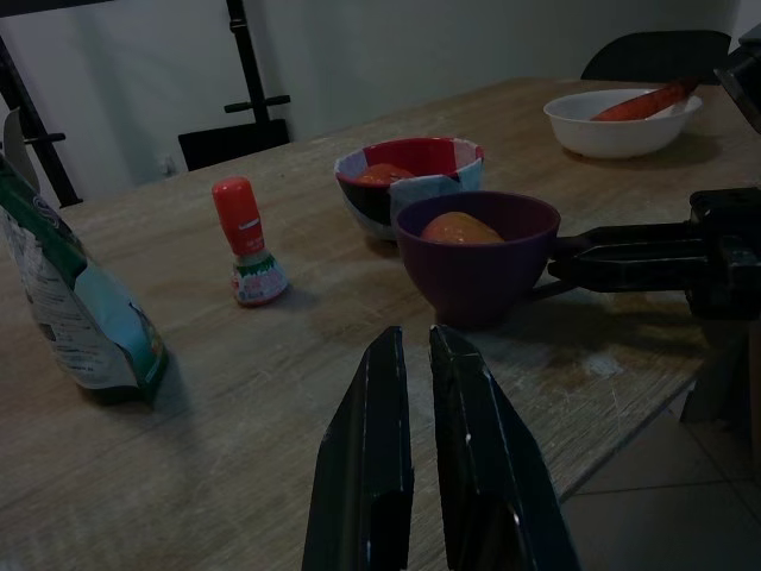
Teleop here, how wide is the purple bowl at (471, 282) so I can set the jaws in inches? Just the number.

3.3

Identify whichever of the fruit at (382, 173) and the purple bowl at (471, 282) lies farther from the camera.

fruit

